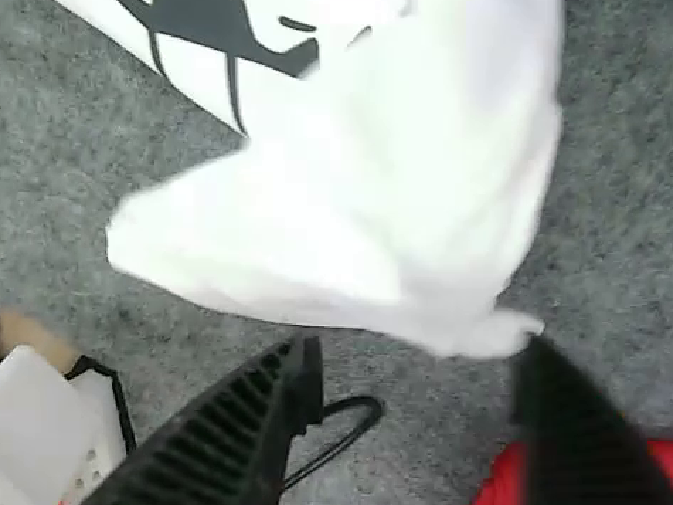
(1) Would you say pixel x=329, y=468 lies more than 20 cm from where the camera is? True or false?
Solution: True.
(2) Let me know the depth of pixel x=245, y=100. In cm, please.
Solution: Maybe 19.4 cm.
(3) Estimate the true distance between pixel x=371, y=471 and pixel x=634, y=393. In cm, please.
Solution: About 10.7 cm.
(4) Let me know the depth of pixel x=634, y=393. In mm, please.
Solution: About 238 mm from the camera.
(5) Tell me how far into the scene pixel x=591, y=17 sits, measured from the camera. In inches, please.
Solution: It's roughly 7.2 in from the lens.
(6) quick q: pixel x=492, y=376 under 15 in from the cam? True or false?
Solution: True.
